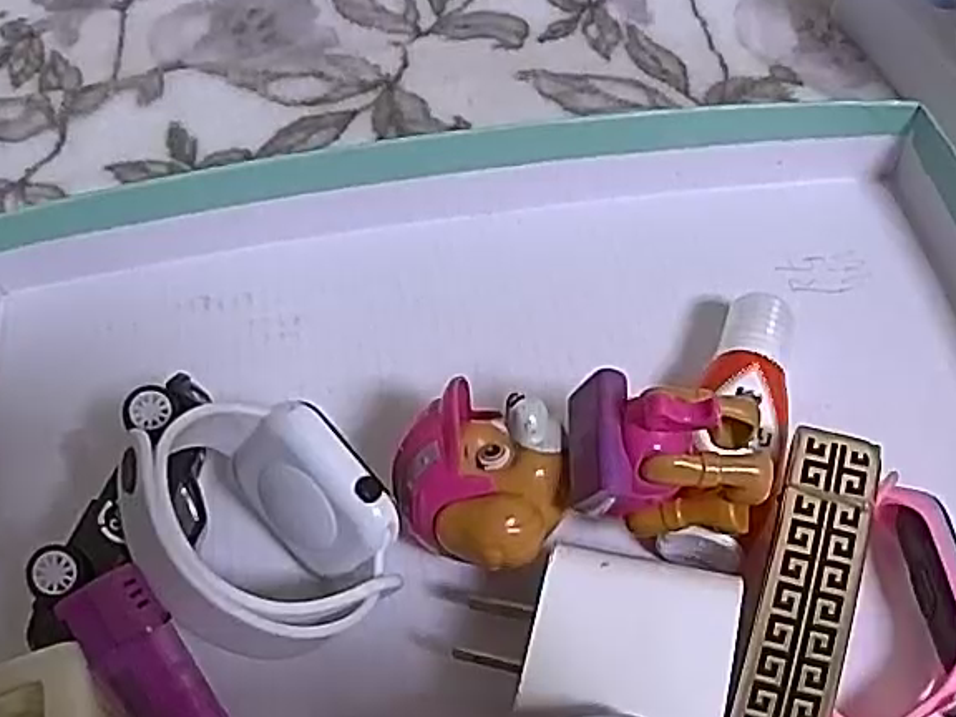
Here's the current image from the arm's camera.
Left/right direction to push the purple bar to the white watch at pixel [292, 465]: right.
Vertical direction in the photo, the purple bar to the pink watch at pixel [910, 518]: up.
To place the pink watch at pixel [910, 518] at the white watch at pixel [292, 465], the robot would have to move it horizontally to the left in the image.
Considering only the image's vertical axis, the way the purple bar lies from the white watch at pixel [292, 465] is down.
